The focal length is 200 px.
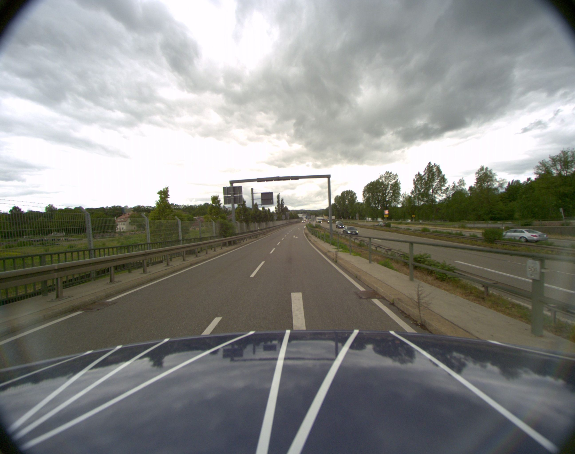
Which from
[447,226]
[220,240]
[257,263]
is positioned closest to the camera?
[257,263]

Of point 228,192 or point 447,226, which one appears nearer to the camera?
point 228,192

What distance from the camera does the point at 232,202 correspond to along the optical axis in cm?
2309

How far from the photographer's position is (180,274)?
322 inches

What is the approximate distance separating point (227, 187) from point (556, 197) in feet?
183

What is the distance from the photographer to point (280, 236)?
31.4m

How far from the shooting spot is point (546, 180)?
3595 centimetres

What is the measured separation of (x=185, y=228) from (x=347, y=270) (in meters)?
9.76

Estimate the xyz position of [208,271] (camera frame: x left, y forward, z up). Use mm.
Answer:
(3309, 8332, -1757)

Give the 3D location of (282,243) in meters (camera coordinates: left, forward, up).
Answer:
(0.63, 20.33, -1.44)

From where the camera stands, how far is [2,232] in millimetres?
4329

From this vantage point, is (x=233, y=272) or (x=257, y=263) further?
(x=257, y=263)

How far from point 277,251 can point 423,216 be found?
279 ft

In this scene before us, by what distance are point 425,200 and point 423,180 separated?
6.62 m

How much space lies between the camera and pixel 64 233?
5539 millimetres

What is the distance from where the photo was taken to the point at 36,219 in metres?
4.93

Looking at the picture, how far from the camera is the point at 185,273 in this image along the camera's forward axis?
8272 mm

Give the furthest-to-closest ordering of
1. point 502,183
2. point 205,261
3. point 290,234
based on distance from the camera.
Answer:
1. point 502,183
2. point 290,234
3. point 205,261

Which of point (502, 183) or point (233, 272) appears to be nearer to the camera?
point (233, 272)

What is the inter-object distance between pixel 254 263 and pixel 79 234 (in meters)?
6.16

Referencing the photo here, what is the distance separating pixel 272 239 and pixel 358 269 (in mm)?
18414

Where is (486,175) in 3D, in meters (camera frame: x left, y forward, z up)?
(-47.39, 48.43, 12.82)

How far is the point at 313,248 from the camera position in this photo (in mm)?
16011
